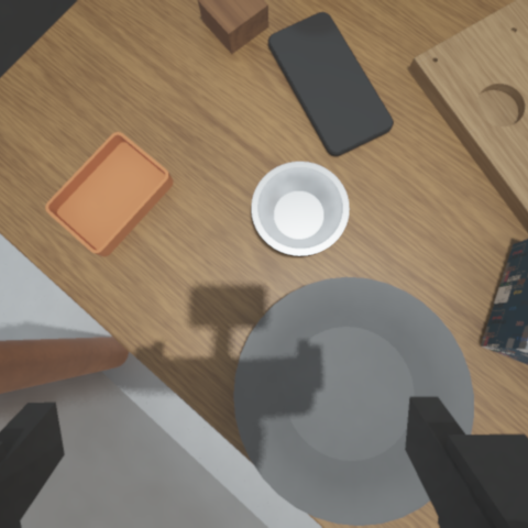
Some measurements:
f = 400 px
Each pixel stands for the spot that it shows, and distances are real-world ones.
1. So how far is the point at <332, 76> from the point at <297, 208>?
13 cm
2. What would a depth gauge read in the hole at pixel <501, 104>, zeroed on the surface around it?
1 cm
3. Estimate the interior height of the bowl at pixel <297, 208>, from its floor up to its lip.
2 cm
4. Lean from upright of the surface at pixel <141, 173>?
90°
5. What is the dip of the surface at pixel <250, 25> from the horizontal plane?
89°
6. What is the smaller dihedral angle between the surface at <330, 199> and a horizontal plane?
51°
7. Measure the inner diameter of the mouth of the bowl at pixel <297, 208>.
7 cm
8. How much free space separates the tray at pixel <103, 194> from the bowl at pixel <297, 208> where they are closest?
8 cm
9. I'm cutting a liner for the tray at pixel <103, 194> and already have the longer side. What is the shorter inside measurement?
6 cm
